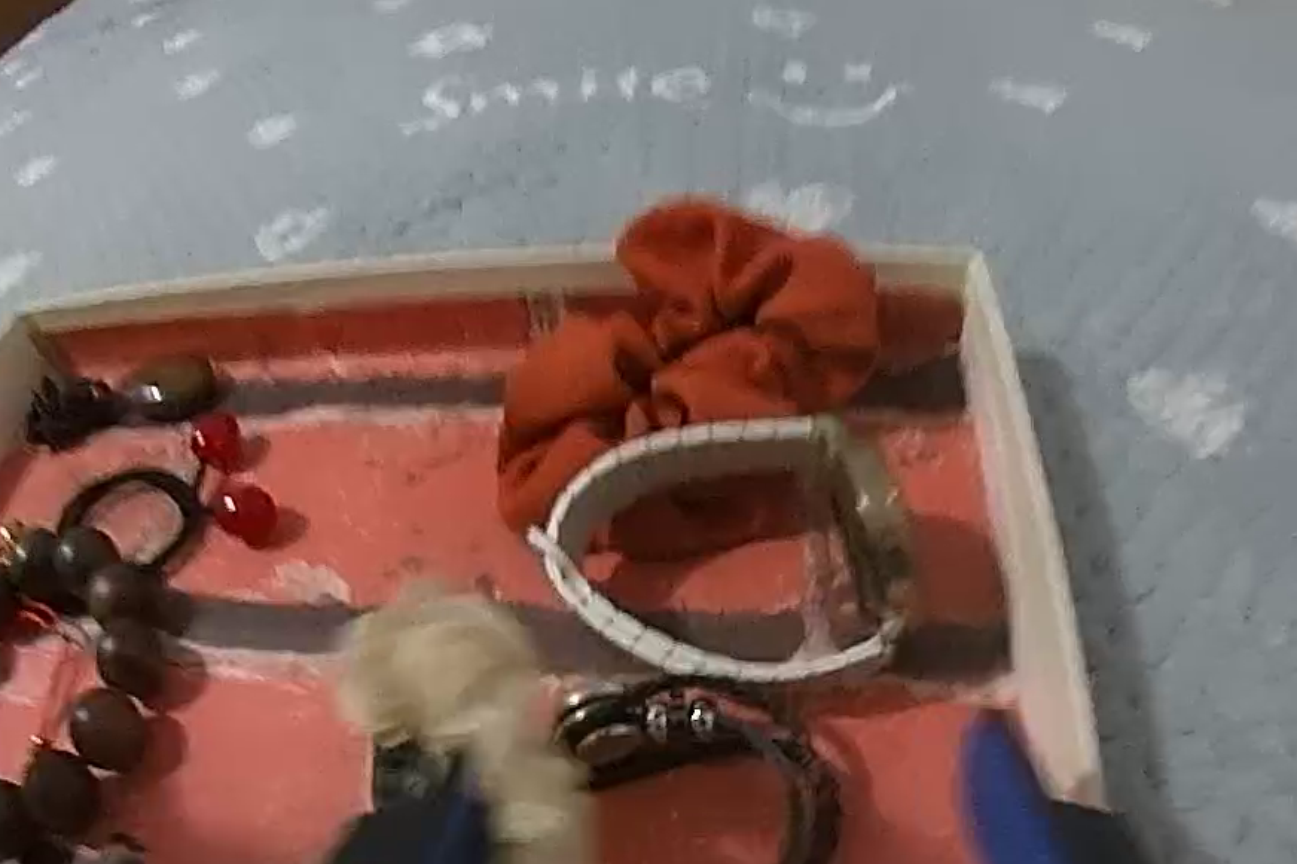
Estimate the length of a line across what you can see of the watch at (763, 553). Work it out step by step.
Actual span ≈ 7.0 cm
Edges: (547, 568), (909, 543)
Span in pixels = √((909 - 547)² + (568 - 543)²) = 363 px
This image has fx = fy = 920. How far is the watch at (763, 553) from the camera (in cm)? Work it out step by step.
Distance from the camera = focal length × actual span / span in pixels = 920 × 7.0 / 363 = 17.7 cm
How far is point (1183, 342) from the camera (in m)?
0.259
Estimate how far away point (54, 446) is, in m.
0.244
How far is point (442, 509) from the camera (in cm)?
22.1
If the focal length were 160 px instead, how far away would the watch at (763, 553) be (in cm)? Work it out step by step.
Distance from the camera = focal length × actual span / span in pixels = 160 × 7.0 / 363 = 3.1 cm
